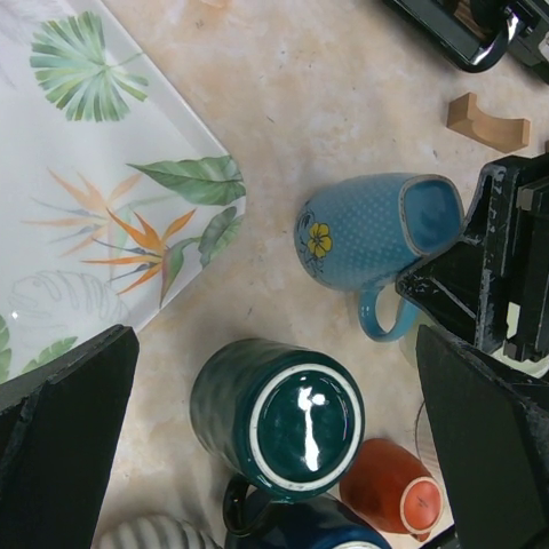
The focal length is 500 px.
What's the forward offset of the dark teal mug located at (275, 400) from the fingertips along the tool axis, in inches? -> 1.5 in
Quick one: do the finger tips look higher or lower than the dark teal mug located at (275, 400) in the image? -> higher
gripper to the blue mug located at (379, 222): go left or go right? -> right
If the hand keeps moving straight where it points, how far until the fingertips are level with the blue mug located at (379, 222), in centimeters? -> 14.1 cm
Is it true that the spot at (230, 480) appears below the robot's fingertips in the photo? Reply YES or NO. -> YES
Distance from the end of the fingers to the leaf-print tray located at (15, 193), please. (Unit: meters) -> 0.221 m
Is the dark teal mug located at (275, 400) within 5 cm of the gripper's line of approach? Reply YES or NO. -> NO
